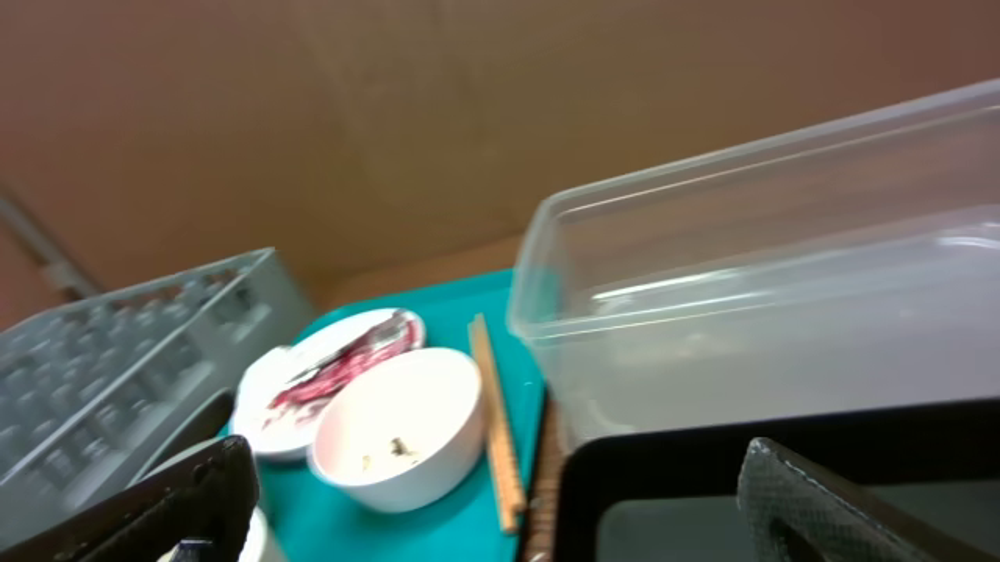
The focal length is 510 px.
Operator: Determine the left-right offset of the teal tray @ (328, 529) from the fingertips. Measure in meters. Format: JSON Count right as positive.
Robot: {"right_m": -0.11}
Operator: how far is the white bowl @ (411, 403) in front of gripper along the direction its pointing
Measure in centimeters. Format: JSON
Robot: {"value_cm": 24}
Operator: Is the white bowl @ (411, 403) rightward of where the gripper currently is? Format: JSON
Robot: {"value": false}
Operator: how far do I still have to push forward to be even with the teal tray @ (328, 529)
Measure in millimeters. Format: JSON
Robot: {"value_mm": 158}
